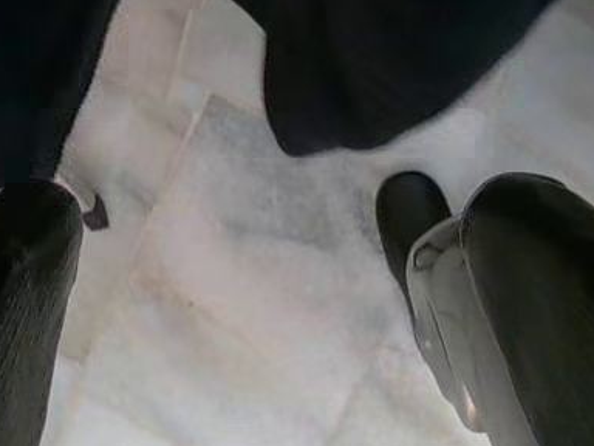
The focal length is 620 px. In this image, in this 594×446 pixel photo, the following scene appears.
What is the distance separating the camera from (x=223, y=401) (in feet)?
2.13

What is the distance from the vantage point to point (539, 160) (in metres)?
0.60

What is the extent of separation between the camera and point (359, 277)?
62.2 centimetres

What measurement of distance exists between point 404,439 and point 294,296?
0.17 meters

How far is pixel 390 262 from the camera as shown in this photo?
0.61 meters

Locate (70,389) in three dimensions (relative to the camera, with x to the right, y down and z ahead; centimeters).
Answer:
(-24.4, 18.0, 66.1)

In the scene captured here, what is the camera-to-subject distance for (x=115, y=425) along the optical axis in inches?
26.10

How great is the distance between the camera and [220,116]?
608 millimetres

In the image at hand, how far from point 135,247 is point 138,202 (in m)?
0.05

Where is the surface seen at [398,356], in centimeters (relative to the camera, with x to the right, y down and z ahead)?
(9.7, 13.0, 62.9)

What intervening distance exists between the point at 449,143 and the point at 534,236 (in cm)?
53.2

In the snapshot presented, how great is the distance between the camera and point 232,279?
63.2cm

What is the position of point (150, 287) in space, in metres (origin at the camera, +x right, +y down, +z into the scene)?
(-0.151, 0.067, 0.639)

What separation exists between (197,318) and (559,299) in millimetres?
584

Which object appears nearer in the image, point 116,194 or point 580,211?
point 580,211

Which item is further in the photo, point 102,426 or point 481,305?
point 102,426

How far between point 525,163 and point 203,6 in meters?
0.34

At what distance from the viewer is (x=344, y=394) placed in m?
0.64

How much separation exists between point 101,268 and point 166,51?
233 millimetres

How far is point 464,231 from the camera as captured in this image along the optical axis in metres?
0.11

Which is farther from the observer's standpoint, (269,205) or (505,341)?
(269,205)
